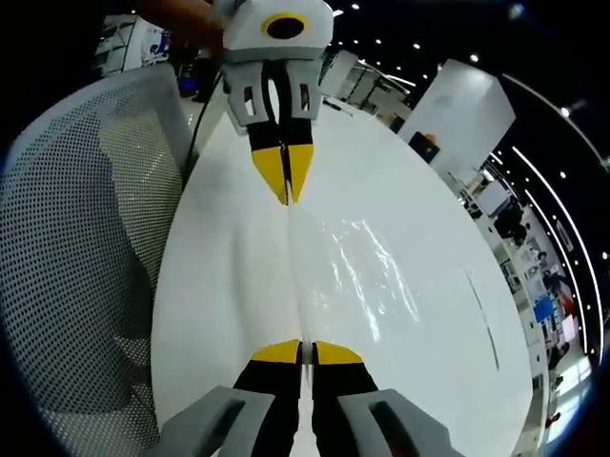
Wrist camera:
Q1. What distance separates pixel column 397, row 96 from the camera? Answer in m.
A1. approx. 3.327m

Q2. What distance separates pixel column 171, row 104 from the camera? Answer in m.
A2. approx. 0.188m

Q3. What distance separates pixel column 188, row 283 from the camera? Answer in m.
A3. approx. 0.150m

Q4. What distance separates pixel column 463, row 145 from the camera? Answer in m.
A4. approx. 1.582m

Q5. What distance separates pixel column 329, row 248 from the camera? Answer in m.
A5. approx. 0.242m

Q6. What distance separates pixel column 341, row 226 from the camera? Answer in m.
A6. approx. 0.278m

